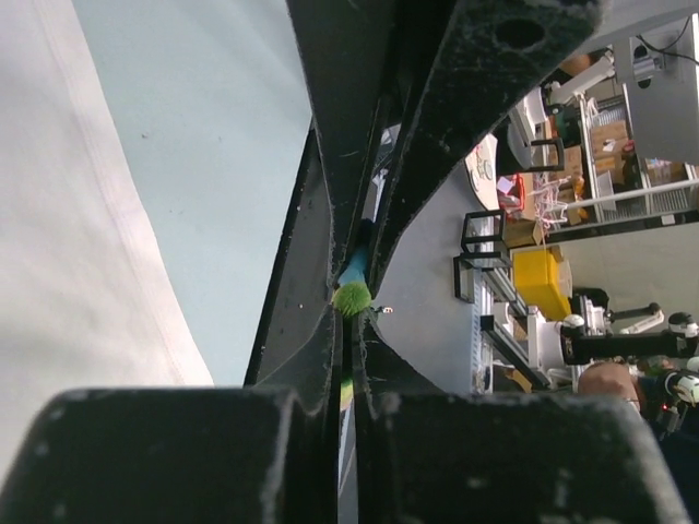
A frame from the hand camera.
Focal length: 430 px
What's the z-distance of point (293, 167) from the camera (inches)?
16.0
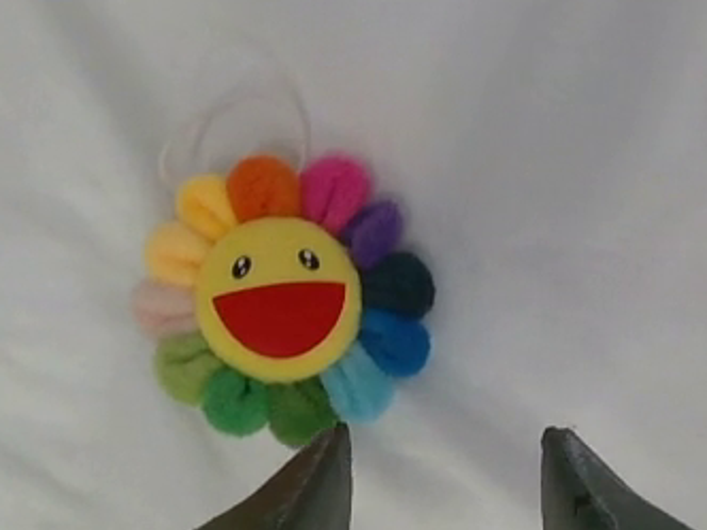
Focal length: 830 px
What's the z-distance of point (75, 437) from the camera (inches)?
9.8
